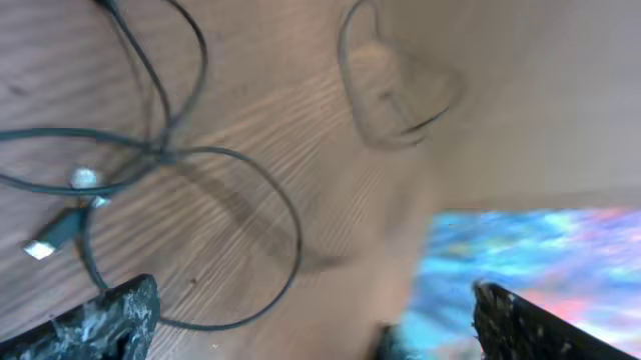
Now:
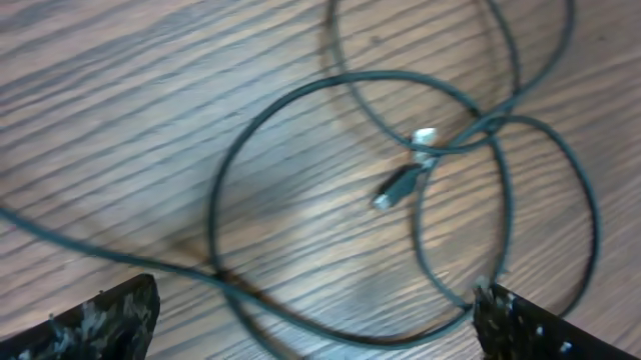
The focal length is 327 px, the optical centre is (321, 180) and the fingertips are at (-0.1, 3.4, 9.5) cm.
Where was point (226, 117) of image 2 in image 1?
out of view
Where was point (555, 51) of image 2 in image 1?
[198, 80]
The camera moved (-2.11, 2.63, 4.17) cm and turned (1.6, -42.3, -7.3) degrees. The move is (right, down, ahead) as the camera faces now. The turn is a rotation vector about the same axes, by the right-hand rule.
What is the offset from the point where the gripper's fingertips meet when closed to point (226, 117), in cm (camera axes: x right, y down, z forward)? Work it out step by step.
Match in image 1: out of view, so can't triangulate
Depth by eye ~ 15.4 cm
Right of the camera = (x - centre x) * depth / focal length = (226 - 321) * 15.4 / 327 = -4.5 cm
Down from the camera = (y - centre y) * depth / focal length = (117 - 180) * 15.4 / 327 = -3.0 cm
Offset = (right, down, depth) - fingertips = (-4.5, -3.0, 15.4) - (-0.1, 3.4, 9.5) = (-4.4, -6.4, 5.9) cm
If I closed now, would that point be between the fingertips? no
